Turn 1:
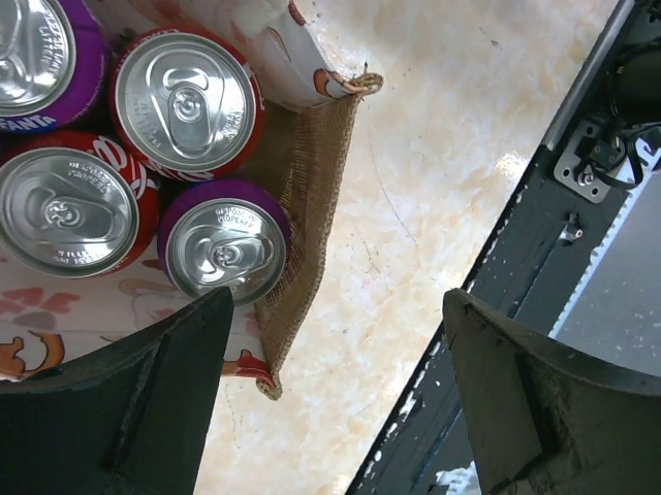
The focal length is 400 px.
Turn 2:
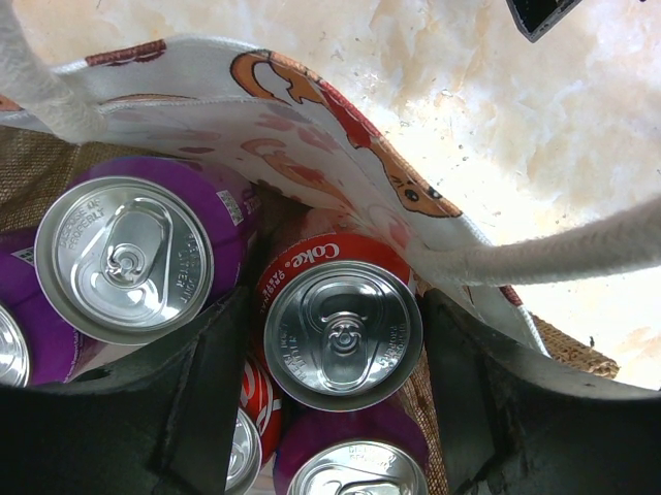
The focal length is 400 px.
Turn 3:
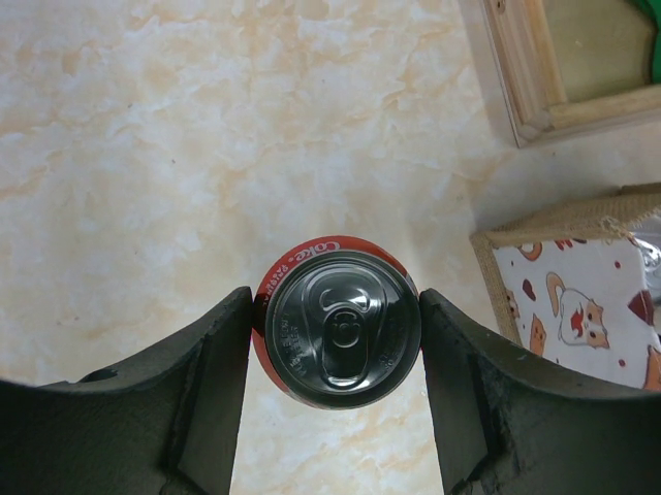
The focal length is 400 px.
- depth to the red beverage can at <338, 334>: 5 inches
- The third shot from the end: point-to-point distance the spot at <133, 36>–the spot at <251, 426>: 12 inches
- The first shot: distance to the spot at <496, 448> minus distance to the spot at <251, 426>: -10 inches
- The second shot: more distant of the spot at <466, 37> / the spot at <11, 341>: the spot at <466, 37>
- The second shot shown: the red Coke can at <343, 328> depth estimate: 5 inches
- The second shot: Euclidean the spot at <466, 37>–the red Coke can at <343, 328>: 7 inches
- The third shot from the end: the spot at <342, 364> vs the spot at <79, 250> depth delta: 7 inches
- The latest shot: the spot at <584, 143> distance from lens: 13 inches
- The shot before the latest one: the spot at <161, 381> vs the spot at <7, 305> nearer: the spot at <161, 381>
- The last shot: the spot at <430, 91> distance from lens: 13 inches
